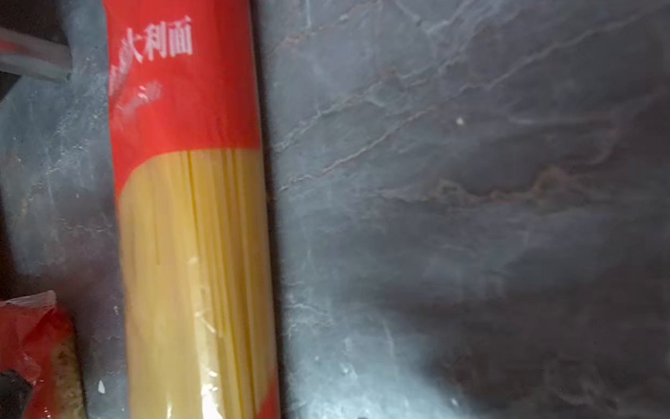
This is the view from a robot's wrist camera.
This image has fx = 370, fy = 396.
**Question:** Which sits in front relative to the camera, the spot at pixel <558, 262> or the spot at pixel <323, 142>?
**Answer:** Looks like the spot at pixel <558, 262>.

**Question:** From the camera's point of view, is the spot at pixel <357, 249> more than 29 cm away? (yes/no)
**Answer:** no

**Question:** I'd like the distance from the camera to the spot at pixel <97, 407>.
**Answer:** Roughly 21.7 cm.

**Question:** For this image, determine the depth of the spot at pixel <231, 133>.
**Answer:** Roughly 12.2 cm from the viewpoint.

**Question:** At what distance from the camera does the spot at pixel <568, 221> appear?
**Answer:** Approximately 9.5 cm.

